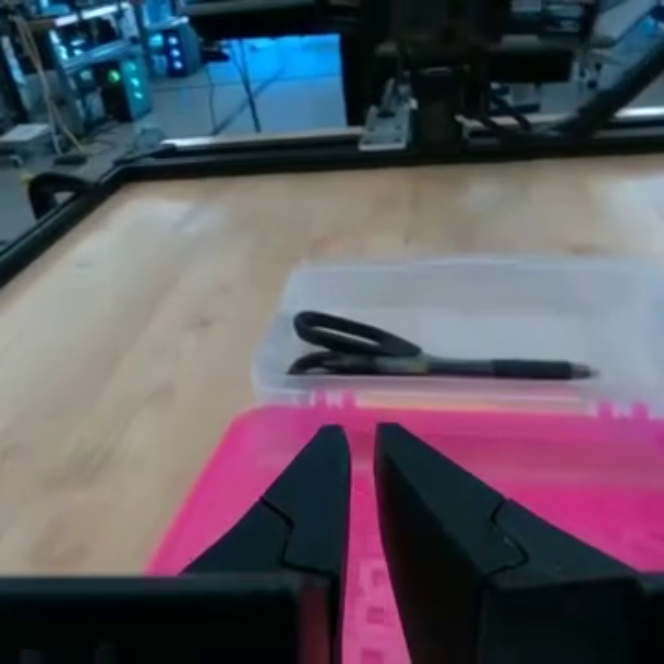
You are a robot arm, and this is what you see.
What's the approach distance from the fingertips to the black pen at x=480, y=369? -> Close to 19 cm.
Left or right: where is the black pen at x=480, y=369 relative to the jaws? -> Going by the photo, right.
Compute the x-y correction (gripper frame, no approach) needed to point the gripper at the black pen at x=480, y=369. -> The gripper should go 8 cm to the right and 7 cm down.
